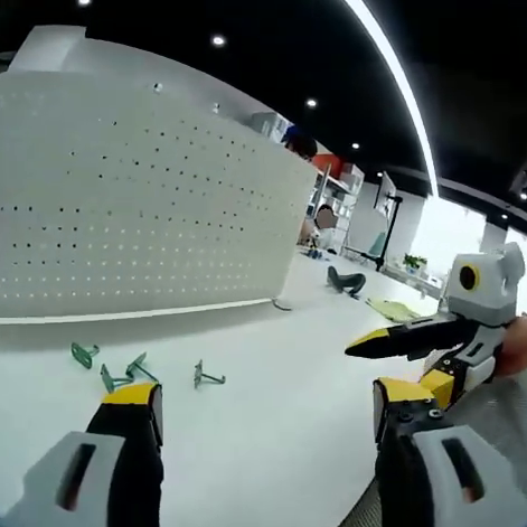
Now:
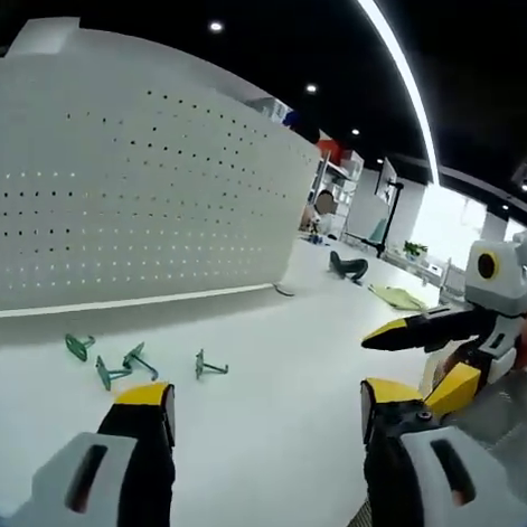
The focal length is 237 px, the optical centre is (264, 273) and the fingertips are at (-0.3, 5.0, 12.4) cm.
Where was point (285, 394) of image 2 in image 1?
[280, 404]
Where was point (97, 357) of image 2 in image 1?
[102, 365]
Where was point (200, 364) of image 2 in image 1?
[199, 374]
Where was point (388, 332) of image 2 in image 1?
[370, 341]
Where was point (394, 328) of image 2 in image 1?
[376, 337]
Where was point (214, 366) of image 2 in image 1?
[211, 376]
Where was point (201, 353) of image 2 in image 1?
[200, 364]
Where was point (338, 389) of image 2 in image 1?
[332, 400]
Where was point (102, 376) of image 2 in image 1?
[106, 383]
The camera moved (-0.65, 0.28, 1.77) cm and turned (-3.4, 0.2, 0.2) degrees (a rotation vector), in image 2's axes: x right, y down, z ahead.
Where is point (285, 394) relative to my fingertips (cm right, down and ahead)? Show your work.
Match in image 1: (280, 404)
Lens distortion: too large to triangulate
Estimated depth ≈ 27.5 cm
Right of the camera ≈ 2.7 cm
Down from the camera ≈ 15.4 cm
From the fingertips = (right, down, depth) − fingertips = (2.7, 15.4, 27.5) − (-0.3, 5.0, 12.4) = (3.0, 10.4, 15.1) cm
Between the fingers? no
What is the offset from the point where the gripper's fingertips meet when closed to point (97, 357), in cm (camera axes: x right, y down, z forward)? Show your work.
Match in image 1: (102, 365)
Lens distortion: too large to triangulate
Estimated depth ≈ 20.6 cm
Right of the camera ≈ -18.8 cm
Down from the camera ≈ 9.4 cm
From the fingertips = (right, down, depth) − fingertips = (-18.8, 9.4, 20.6) − (-0.3, 5.0, 12.4) = (-18.5, 4.4, 8.2) cm
Between the fingers? no
